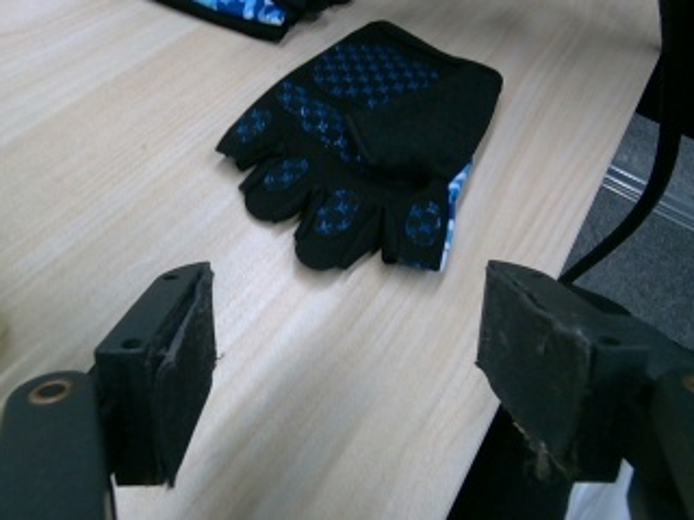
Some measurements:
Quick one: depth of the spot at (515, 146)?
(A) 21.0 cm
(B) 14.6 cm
A
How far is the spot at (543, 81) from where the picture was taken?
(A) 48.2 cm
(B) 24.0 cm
B
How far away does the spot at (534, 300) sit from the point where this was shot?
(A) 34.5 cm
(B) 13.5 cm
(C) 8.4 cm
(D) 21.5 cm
C
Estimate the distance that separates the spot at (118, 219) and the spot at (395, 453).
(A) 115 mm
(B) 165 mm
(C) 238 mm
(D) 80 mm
A
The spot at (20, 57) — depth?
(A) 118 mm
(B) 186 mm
B
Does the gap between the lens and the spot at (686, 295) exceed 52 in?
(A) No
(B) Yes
A
